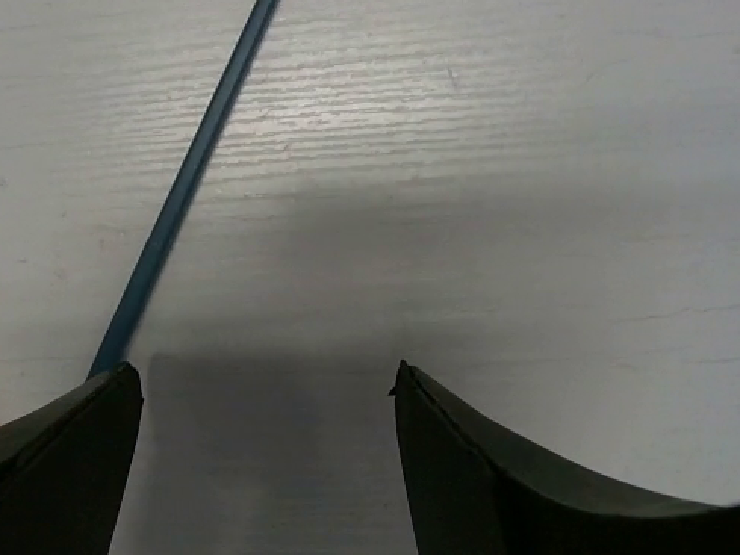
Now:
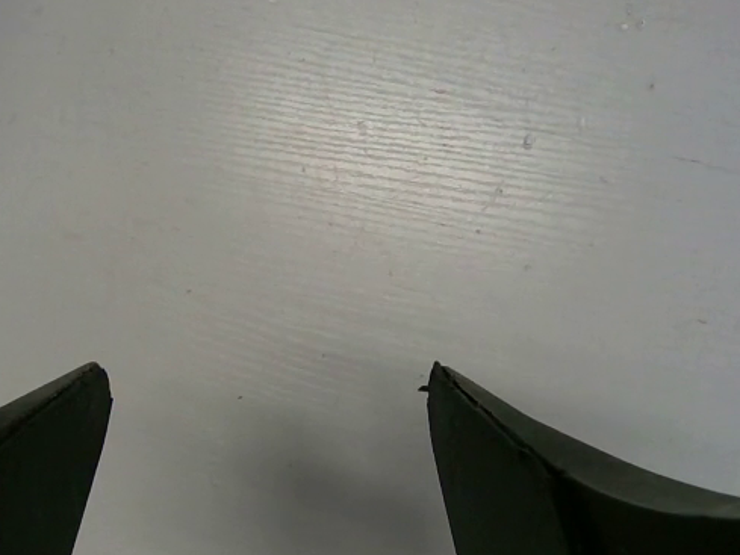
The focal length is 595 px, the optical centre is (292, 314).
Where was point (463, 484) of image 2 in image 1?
on the gripper
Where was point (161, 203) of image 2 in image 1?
out of view
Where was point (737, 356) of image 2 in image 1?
out of view
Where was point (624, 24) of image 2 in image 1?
out of view
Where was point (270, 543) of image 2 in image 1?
out of view
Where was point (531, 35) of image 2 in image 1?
out of view
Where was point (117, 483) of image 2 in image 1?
out of view
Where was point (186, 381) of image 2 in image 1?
out of view
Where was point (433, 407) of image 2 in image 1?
on the gripper
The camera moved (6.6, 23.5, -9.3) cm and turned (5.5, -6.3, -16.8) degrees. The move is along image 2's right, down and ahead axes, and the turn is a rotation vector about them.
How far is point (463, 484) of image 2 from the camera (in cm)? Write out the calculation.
Match in image 1: it moves with the camera, so can't triangulate
Depth by eye ≈ 11.9 cm
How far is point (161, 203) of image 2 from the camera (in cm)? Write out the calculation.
Match in image 1: out of view, so can't triangulate
Depth by eye ≈ 25.9 cm
